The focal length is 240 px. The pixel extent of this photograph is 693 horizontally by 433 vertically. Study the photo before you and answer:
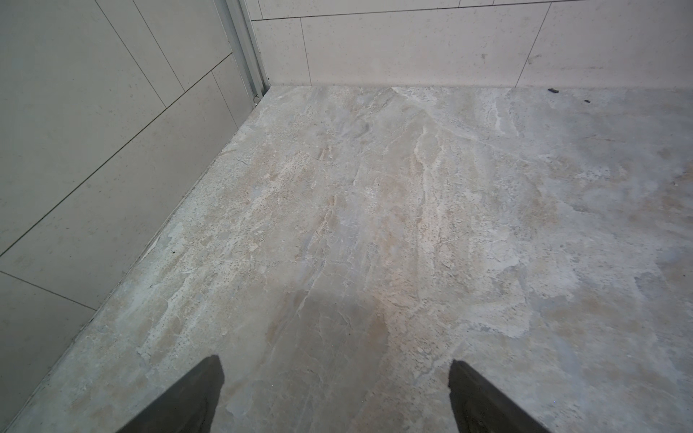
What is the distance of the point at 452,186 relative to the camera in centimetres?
22.5

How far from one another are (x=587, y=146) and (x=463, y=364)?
27.2 cm

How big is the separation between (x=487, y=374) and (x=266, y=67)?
1.510ft

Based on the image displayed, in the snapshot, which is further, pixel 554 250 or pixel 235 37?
pixel 235 37

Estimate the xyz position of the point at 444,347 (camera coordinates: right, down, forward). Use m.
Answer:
(0.068, 0.072, 0.153)

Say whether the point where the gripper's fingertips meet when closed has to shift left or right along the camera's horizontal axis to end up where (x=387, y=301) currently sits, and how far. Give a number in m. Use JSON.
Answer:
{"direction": "right", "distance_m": 0.036}

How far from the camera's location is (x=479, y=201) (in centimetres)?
21.2

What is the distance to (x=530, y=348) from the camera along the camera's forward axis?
148 mm

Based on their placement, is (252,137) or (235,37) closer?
(252,137)

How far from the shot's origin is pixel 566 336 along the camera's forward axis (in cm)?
15.0

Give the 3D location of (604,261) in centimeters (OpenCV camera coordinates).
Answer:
(19.0, 2.4, 17.2)

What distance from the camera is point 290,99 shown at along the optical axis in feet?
1.158

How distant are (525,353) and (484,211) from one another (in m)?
0.102

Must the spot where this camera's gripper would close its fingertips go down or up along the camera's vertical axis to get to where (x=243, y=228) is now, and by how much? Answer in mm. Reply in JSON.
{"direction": "up", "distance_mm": 47}

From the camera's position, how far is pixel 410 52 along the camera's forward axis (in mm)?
328

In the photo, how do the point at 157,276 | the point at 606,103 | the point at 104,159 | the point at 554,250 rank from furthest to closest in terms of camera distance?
the point at 606,103, the point at 104,159, the point at 157,276, the point at 554,250

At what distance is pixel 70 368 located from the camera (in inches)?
6.82

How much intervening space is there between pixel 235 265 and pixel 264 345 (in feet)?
0.227

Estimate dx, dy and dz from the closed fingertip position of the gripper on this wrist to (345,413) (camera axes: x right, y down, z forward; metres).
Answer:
(0.005, 0.051, 0.046)

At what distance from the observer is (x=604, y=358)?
0.141 meters

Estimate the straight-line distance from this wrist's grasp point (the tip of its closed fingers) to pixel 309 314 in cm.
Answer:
8.3

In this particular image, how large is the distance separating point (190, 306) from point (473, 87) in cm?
38.9

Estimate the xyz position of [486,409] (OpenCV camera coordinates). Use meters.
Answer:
(0.044, 0.051, 0.072)

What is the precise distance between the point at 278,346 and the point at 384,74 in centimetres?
35.8

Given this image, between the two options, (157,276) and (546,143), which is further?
(546,143)

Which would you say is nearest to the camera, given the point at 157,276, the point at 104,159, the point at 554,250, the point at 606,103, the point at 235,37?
the point at 554,250

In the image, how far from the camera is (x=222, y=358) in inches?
6.49
